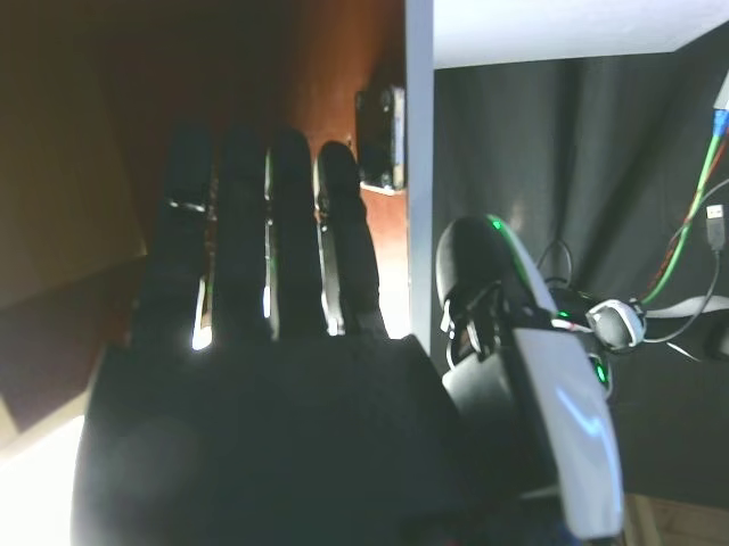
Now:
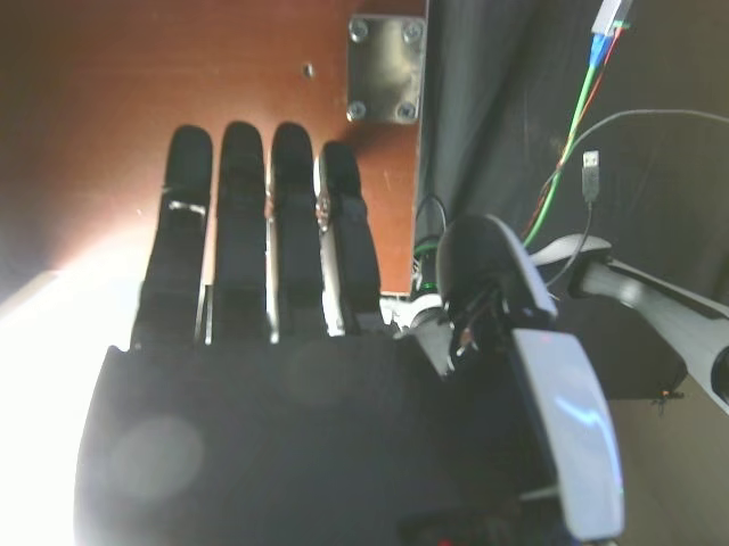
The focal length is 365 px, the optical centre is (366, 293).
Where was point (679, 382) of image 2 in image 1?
out of view
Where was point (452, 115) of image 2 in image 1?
[583, 187]
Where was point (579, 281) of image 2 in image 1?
[717, 341]
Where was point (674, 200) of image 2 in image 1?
out of view
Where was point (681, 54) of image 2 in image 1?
out of view
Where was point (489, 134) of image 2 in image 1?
[620, 205]
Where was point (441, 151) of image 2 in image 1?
[571, 219]
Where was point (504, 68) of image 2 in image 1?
[636, 146]
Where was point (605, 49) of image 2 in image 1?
[726, 122]
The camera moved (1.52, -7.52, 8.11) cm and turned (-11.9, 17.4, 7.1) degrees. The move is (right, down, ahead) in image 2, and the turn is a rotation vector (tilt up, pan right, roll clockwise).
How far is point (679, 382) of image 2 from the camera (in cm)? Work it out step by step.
Same point in image 1: out of view, so can't triangulate
Depth by eye ≈ 102.6 cm
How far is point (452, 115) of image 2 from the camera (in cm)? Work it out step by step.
Same point in image 1: (583, 187)
Lens distortion: small
Corrected for the turn = (583, 187) rotated by (11.9, -17.4, -7.1) degrees = (446, 97)
Parallax in y = 97 − 115 = -18 px
Pixels from centre = 97 − 293 = -196 px
Depth = (focal length × move down − pixels from centre × move ahead) / parallax = (365 × (-7.52) − (-196) × 8.11) / (-18) = (-2744.8 − (-1589.56)) / (-18) = -1155.24 / (-18) = 64.2 cm
